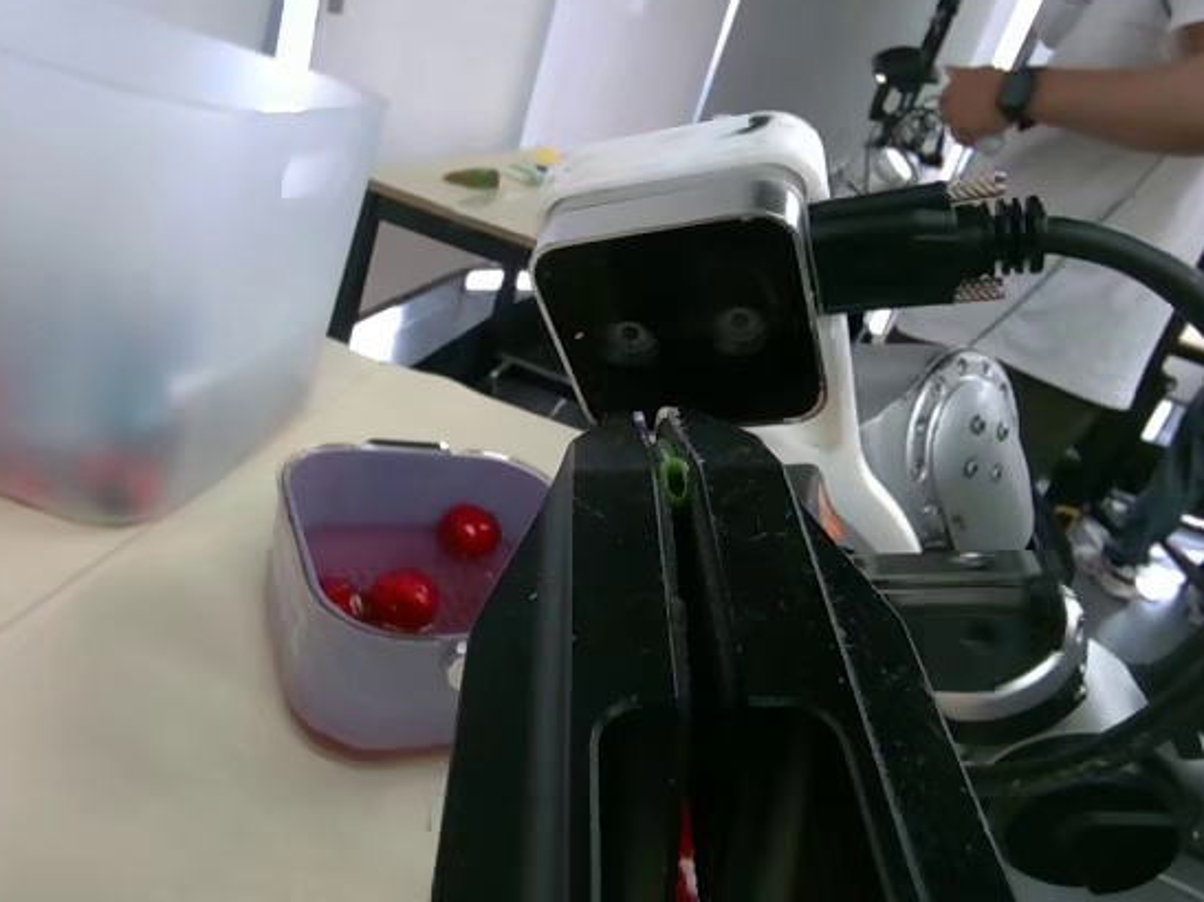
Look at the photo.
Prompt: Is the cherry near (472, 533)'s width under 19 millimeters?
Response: Nope.

